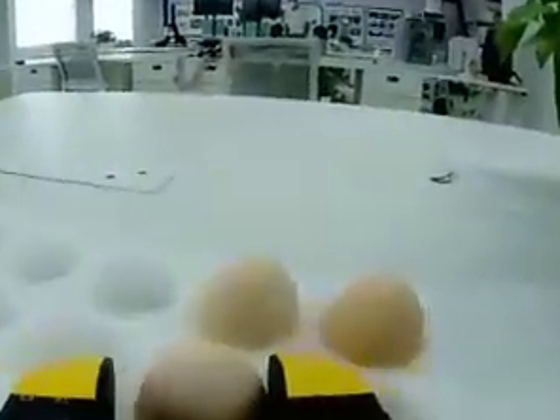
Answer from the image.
(1) How far does the camera sit from the surface at (288, 271)?
Solution: 250 millimeters.
(2) How far does the camera sit from the surface at (311, 246)?
Solution: 281 millimeters.
(3) How far does the camera sit from the surface at (48, 72)?
Solution: 2728 millimeters.
(4) How far does the camera sit from the surface at (25, 36)?
Solution: 4332 millimeters.
